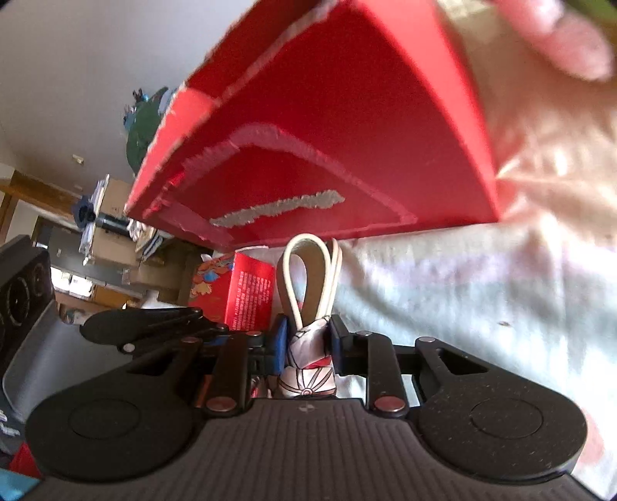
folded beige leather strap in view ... 1
